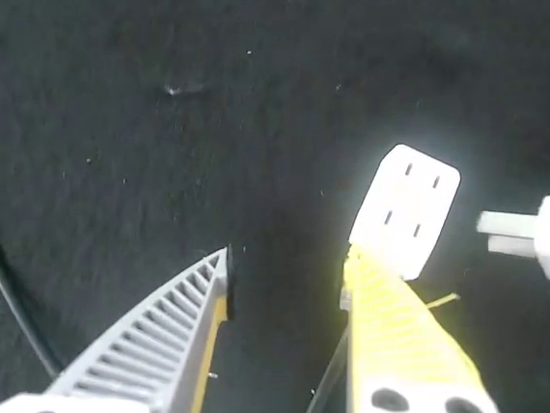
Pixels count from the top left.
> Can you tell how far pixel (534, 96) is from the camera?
It's about 20.8 cm away.
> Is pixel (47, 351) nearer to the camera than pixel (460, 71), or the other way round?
Pixel (47, 351) sits closer.
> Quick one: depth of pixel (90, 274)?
I'd estimate 17.4 cm.
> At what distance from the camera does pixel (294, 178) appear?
I'd say 19.0 cm.
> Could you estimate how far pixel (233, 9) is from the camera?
It's about 21.5 cm away.
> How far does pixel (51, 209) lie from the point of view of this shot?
It's 18.0 cm away.
